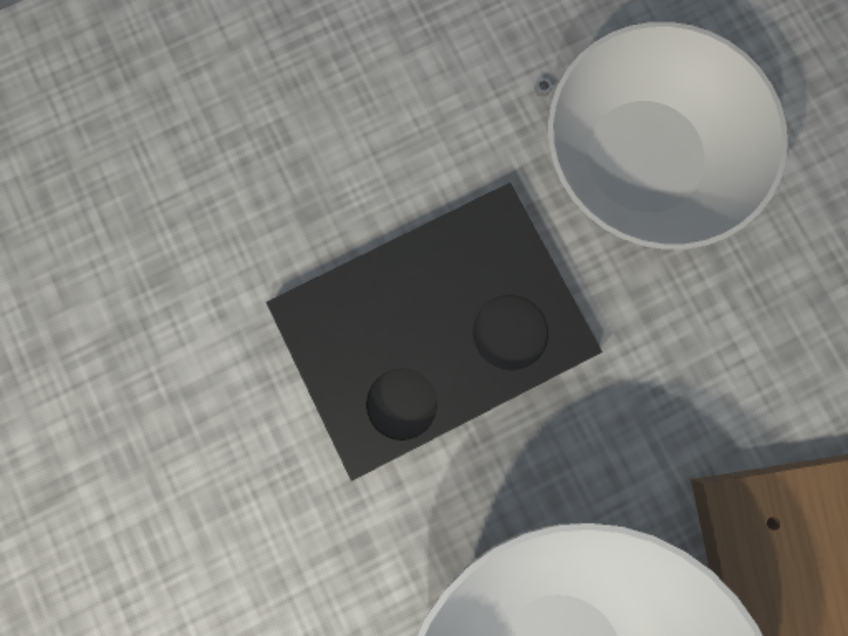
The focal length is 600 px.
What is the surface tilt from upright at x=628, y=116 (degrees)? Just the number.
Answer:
89
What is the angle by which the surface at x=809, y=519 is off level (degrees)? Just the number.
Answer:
0
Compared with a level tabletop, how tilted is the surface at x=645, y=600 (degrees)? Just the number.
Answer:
43
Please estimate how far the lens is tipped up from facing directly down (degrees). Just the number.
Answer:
7
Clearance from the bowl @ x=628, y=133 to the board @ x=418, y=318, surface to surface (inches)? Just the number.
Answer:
1
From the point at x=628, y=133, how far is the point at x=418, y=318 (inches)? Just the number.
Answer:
7
